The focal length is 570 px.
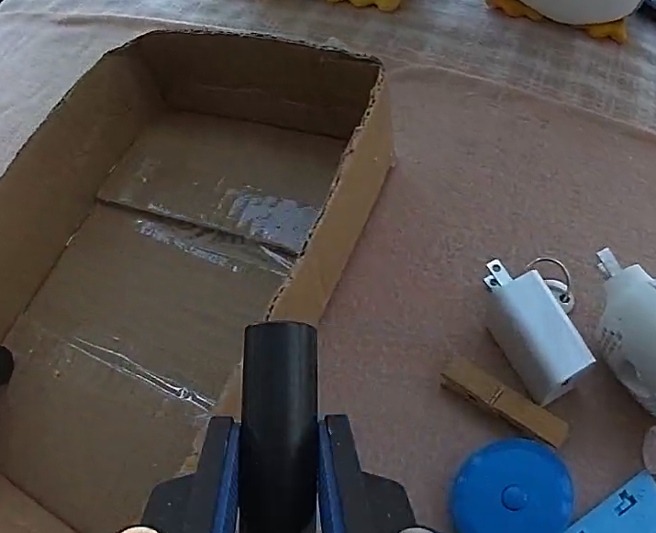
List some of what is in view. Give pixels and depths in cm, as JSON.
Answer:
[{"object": "black cylinder", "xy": [277, 430], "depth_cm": 10.9}, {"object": "blue round lid", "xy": [511, 499], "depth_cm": 19.7}, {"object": "open cardboard box", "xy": [358, 164], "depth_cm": 23.5}, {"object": "white plug adapter", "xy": [539, 334], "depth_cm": 20.9}, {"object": "wooden clothespin", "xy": [505, 403], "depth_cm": 21.9}, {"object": "pink cloth", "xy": [596, 164], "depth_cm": 28.9}]

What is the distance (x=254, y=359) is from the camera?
0.117m

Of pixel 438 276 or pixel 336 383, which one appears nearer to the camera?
pixel 336 383

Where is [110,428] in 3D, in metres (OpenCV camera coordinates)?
(-0.099, 0.075, 0.240)

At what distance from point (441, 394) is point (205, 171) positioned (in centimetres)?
17.7

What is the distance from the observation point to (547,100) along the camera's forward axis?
31.7 cm

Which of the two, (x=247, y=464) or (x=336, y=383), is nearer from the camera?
(x=247, y=464)

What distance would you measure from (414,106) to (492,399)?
0.182 metres

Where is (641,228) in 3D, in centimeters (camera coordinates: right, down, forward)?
(16.5, -2.1, 26.5)

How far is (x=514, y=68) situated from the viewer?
338mm

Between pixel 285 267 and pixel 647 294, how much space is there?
163mm

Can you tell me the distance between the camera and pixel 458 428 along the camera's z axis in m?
0.228

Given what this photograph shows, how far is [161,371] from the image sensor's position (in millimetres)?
253

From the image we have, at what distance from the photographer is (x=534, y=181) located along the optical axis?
0.944 feet

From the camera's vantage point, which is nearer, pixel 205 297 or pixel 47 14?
pixel 205 297

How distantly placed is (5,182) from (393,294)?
0.672 feet

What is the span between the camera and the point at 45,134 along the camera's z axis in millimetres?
275

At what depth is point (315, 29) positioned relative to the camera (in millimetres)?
381
